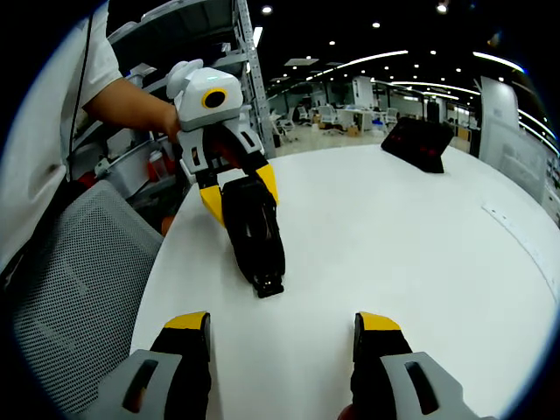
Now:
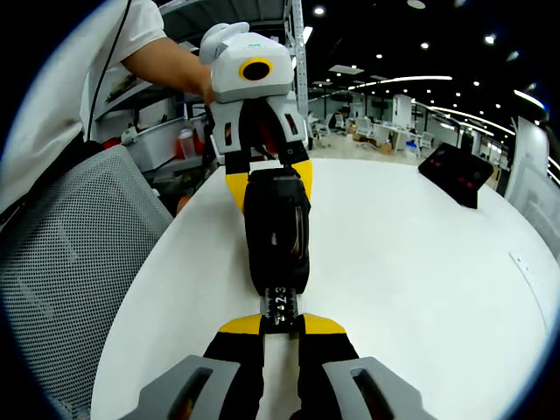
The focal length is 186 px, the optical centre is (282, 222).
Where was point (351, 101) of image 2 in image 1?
[311, 91]
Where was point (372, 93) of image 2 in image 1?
[330, 79]
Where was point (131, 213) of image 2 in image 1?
[126, 240]
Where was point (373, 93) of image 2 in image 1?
[331, 79]
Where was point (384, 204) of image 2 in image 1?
[349, 186]
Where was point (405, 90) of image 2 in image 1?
[363, 71]
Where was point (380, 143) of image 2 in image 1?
[346, 127]
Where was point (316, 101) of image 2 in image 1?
[276, 98]
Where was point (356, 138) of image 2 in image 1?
[322, 127]
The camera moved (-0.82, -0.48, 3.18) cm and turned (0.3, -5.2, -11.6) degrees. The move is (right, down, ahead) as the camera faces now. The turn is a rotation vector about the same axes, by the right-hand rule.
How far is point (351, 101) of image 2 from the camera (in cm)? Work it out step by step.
Same point in image 1: (311, 91)
Lens distortion: too large to triangulate
Estimated depth ≈ 457.0 cm
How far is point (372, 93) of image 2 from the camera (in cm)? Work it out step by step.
Same point in image 1: (330, 79)
Lens distortion: too large to triangulate
Estimated depth ≈ 421.3 cm
